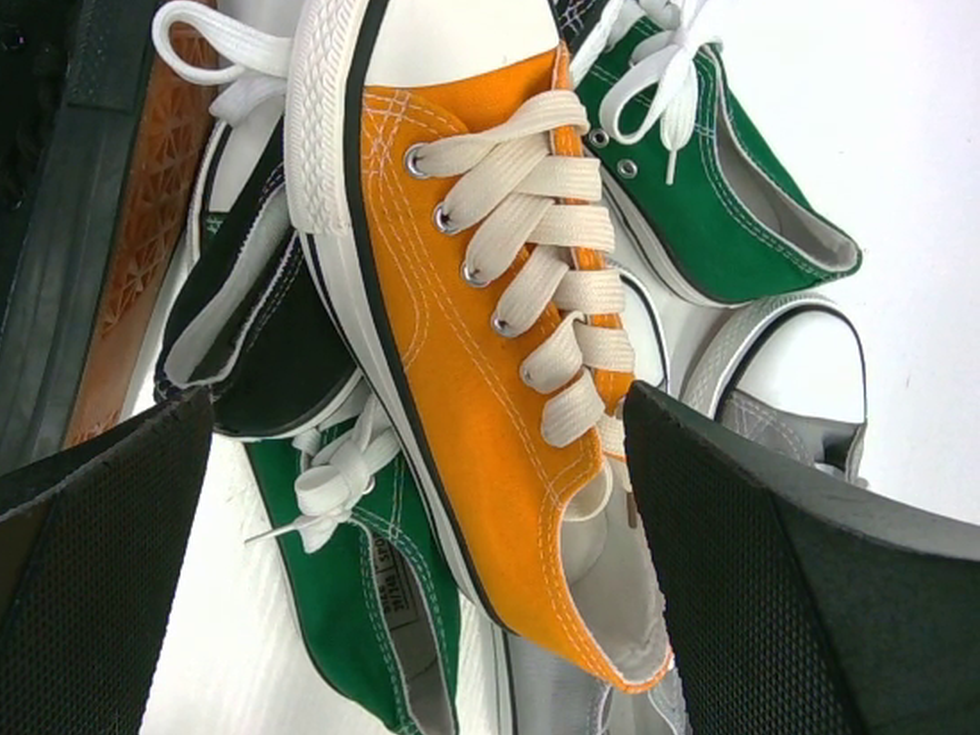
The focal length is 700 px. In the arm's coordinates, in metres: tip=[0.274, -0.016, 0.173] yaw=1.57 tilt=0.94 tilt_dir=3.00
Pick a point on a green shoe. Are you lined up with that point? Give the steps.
Green shoe: at (713, 206)
Going straight down, the gripper lands at: (369, 385)
Error right in the picture ≈ 0.147 m
Error up in the picture ≈ 0.070 m
Picture right, in the arm's axes = (cos(yaw), sin(yaw)) = (cos(1.57), sin(1.57)) = (0.001, 1.000)
Picture up, in the arm's axes = (-sin(yaw), cos(yaw)) = (-1.000, 0.001)
Move = error right × picture right + error up × picture up = 0.147 × (0.001, 1.000) + 0.070 × (-1.000, 0.001) = (-0.070, 0.147) m
New position = tip + move = (0.274, -0.016) + (-0.070, 0.147) = (0.204, 0.131) m
Length of the move = √((-0.070)² + 0.147²) = 0.163 m
Lined up (within 0.02 m)? 0.163 ≥ 0.02, so no
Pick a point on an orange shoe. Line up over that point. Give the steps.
Orange shoe: at (441, 184)
Going straight down, the gripper lands at: (369, 385)
Error right in the picture ≈ 0.014 m
Error up in the picture ≈ 0.054 m
Picture right, in the arm's axes = (cos(yaw), sin(yaw)) = (cos(1.57), sin(1.57)) = (0.001, 1.000)
Picture up, in the arm's axes = (-sin(yaw), cos(yaw)) = (-1.000, 0.001)
Move = error right × picture right + error up × picture up = 0.014 × (0.001, 1.000) + 0.054 × (-1.000, 0.001) = (-0.054, 0.014) m
New position = tip + move = (0.274, -0.016) + (-0.054, 0.014) = (0.220, -0.002) m
Length of the move = √((-0.054)² + 0.014²) = 0.056 m
Lined up before moving (within 0.02 m)? 0.056 ≥ 0.02, so no
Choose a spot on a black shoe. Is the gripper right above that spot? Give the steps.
Black shoe: at (38, 268)
Going straight down, the gripper lands at: (369, 385)
Error right in the picture ≈ -0.097 m
Error up in the picture ≈ 0.035 m
Picture right, in the arm's axes = (cos(yaw), sin(yaw)) = (cos(1.57), sin(1.57)) = (0.001, 1.000)
Picture up, in the arm's axes = (-sin(yaw), cos(yaw)) = (-1.000, 0.001)
Move = error right × picture right + error up × picture up = -0.097 × (0.001, 1.000) + 0.035 × (-1.000, 0.001) = (-0.035, -0.097) m
New position = tip + move = (0.274, -0.016) + (-0.035, -0.097) = (0.239, -0.113) m
Length of the move = √((-0.035)² + (-0.097)²) = 0.103 m
Lined up (within 0.02 m)? 0.103 ≥ 0.02, so no
